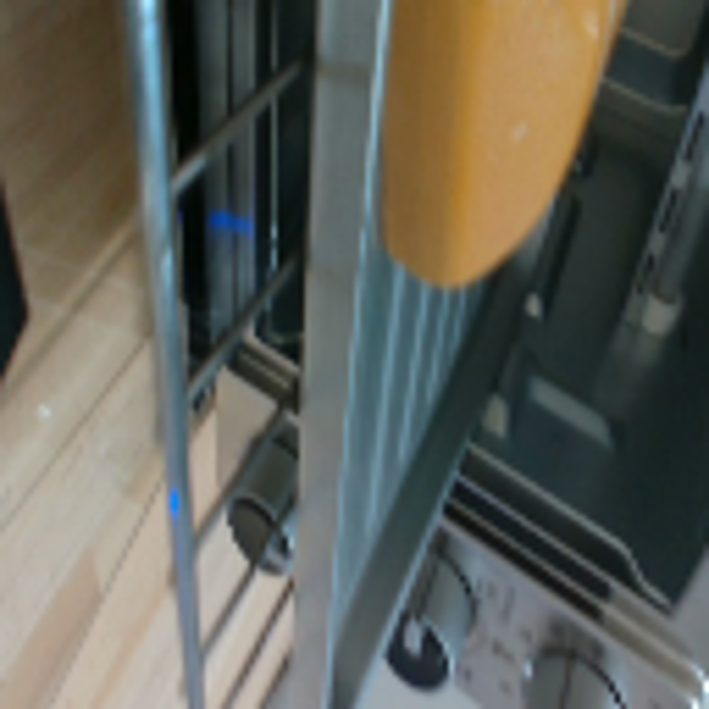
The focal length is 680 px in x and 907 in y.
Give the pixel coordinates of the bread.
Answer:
(490, 124)

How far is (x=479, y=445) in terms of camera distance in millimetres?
263

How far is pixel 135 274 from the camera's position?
24.4 cm

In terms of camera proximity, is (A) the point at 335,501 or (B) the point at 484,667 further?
(B) the point at 484,667

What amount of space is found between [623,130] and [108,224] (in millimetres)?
264

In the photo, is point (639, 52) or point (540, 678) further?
point (639, 52)

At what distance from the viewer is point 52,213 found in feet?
0.650

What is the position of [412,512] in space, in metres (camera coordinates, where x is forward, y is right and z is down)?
(0.231, 0.019, 0.040)

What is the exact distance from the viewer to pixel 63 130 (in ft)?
0.635

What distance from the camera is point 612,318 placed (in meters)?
0.306

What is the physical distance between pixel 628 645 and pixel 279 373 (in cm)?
14.6

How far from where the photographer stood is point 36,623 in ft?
0.802

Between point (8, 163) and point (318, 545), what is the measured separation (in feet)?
0.360

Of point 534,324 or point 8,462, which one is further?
point 534,324

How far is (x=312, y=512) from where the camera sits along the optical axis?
0.486 ft

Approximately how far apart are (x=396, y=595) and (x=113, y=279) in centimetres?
12.2

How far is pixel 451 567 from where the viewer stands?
0.262m

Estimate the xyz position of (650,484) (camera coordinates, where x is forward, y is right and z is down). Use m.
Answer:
(0.258, 0.110, 0.037)
